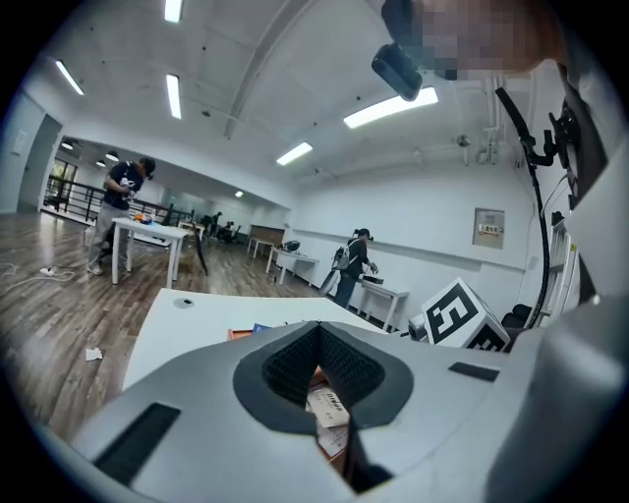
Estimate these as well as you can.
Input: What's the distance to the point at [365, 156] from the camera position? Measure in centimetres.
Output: Estimated at 278.5 centimetres.
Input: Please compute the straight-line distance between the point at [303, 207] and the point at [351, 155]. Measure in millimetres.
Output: I get 2183 millimetres.
